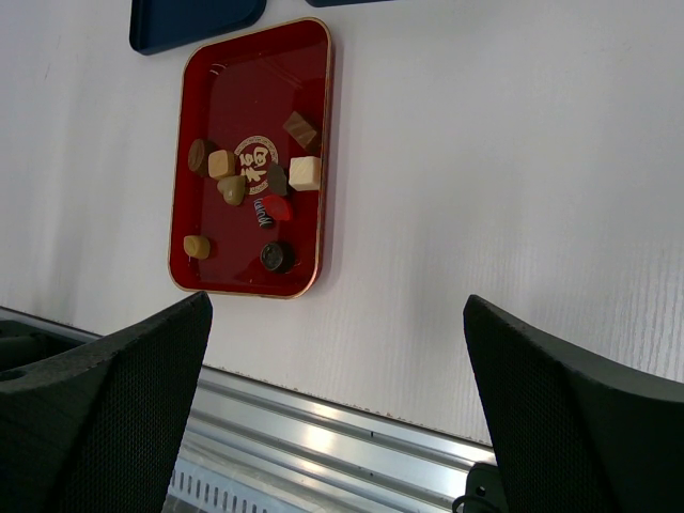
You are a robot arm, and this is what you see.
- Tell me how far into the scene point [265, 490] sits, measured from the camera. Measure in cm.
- 35.7 centimetres or so.
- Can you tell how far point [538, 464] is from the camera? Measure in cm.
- Approximately 9.5 centimetres.
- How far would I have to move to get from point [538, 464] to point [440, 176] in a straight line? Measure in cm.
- They're about 24.3 centimetres apart.
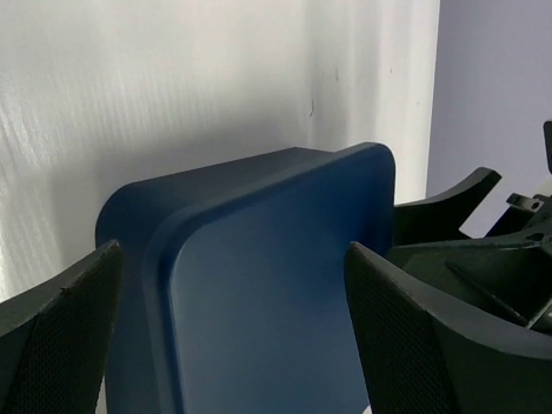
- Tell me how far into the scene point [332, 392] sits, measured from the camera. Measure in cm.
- 27.4 centimetres or so.
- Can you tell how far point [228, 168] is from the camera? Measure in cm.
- Approximately 24.8 centimetres.
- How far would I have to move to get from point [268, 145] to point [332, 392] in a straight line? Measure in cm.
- They're about 15.5 centimetres apart.
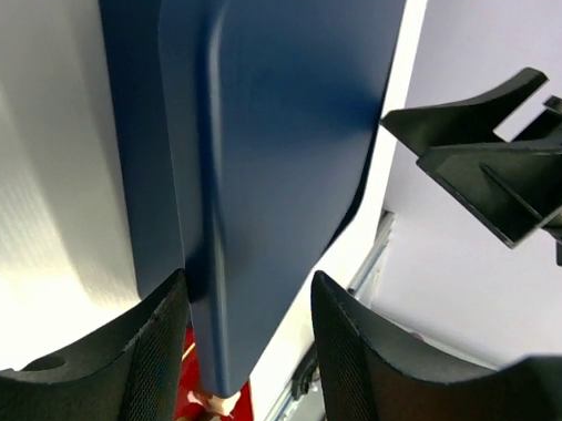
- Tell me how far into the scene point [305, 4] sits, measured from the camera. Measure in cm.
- 12.7 centimetres or so.
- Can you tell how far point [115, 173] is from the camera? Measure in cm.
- Approximately 18.5 centimetres.
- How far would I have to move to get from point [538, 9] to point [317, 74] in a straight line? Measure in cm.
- They're about 58.5 centimetres apart.
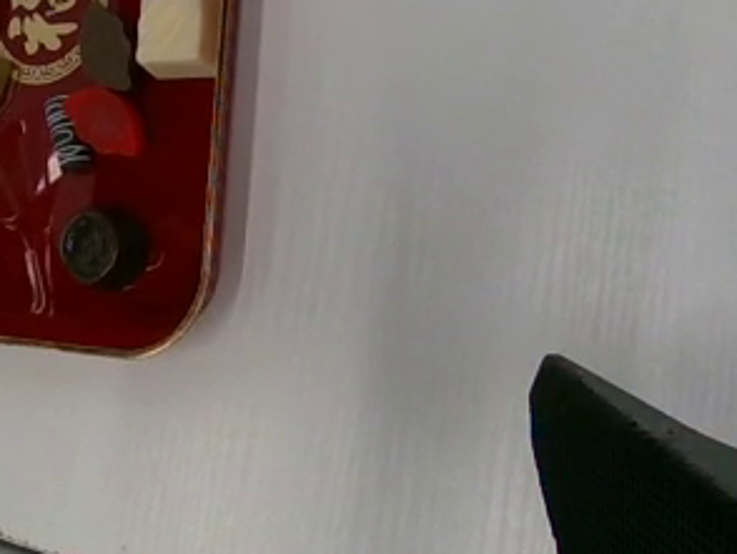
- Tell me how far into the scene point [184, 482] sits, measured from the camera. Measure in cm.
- 32.0 centimetres or so.
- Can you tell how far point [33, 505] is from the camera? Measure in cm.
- Approximately 33.9 centimetres.
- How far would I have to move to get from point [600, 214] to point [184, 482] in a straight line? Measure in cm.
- They're about 15.6 centimetres apart.
